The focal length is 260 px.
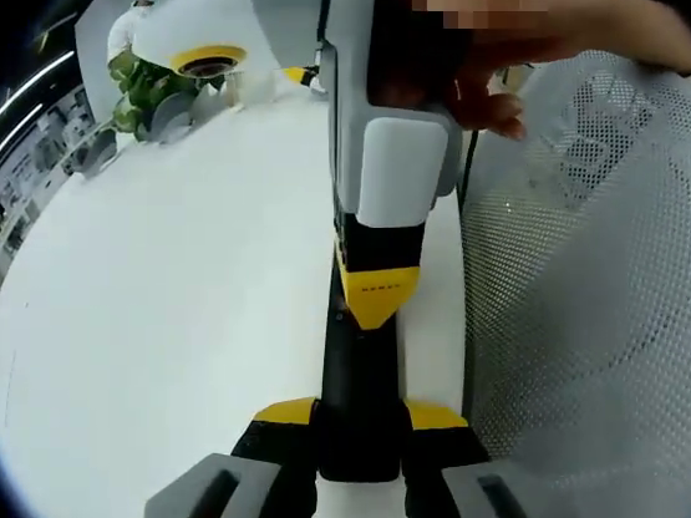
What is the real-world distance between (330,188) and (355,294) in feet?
0.51

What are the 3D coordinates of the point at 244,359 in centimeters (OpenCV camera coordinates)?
(-6.0, 5.8, 13.8)

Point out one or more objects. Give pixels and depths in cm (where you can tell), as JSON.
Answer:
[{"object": "small green plant", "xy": [143, 86]}, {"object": "white table", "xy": [174, 310], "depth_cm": 16.0}, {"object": "black remote control", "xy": [359, 379], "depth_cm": 11.4}]

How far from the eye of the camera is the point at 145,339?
0.14 m

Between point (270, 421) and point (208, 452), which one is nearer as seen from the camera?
point (270, 421)

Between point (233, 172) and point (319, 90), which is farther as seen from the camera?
point (319, 90)

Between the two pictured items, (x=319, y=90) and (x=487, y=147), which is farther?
(x=319, y=90)

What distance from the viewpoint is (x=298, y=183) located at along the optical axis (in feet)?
0.78

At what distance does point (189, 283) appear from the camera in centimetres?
17.4

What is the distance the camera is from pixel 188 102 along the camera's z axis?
372mm

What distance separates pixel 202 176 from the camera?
0.27 metres

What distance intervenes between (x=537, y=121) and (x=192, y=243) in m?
0.29

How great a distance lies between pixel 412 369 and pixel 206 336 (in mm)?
127

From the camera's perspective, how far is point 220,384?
128mm

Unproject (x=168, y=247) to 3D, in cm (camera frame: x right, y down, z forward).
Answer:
(-16.1, -1.2, 20.0)

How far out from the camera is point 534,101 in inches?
5.30

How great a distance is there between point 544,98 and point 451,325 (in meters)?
0.18

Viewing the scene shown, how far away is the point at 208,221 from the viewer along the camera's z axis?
21.6 cm
